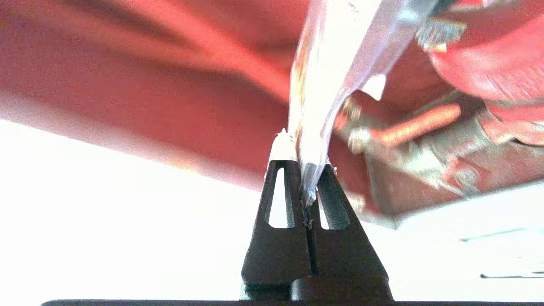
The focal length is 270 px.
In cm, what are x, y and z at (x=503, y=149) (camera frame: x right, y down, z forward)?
(25.6, -0.5, 29.9)

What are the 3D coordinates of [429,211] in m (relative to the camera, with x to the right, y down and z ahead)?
(0.199, 0.074, 0.346)

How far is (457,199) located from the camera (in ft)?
1.07

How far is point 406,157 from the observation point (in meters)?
0.33

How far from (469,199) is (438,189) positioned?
1.41 inches

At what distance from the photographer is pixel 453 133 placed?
0.31 meters

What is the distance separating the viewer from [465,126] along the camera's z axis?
0.990 feet

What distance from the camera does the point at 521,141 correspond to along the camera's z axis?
285mm

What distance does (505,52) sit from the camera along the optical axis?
0.516ft

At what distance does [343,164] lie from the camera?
40.9cm

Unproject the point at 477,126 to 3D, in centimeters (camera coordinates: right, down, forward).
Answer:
(22.1, -3.0, 29.1)

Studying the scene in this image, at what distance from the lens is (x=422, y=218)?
35.0cm

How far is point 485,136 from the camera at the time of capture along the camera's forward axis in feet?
0.94

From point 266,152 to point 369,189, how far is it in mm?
197
